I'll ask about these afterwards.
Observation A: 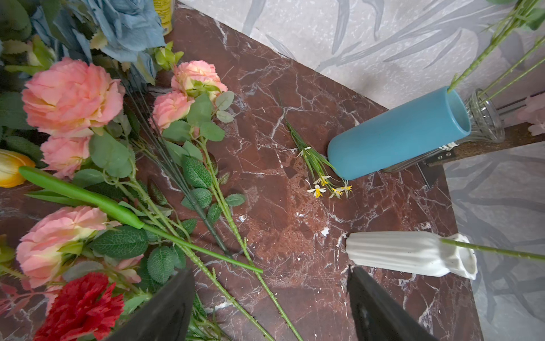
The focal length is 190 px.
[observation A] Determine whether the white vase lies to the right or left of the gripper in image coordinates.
Right.
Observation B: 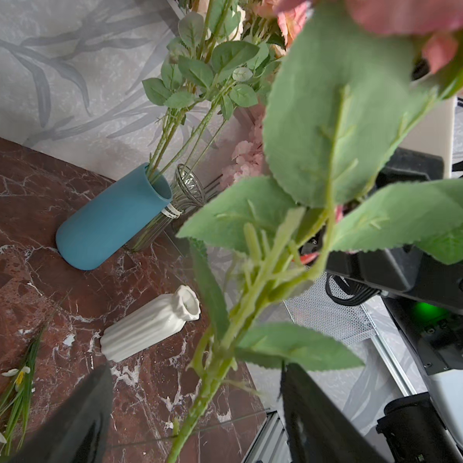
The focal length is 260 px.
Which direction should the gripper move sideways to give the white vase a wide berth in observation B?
Right.
